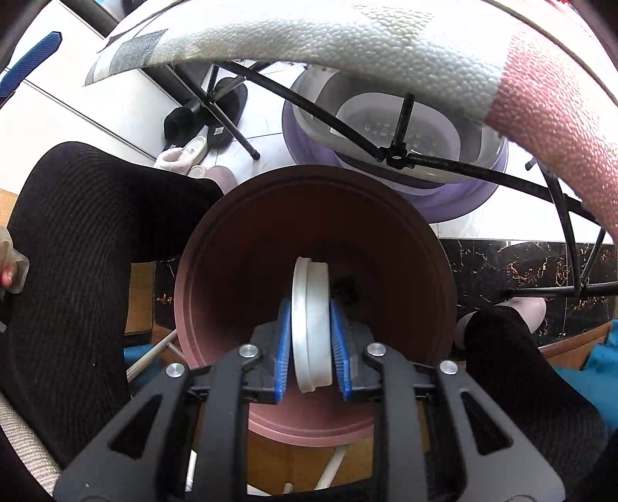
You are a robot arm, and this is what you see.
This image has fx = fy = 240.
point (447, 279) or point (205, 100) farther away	point (205, 100)
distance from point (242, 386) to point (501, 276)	610 mm
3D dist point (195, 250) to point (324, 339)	157 mm
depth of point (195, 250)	203 mm
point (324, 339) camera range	100 mm
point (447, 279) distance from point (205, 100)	446 mm
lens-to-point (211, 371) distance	70 mm
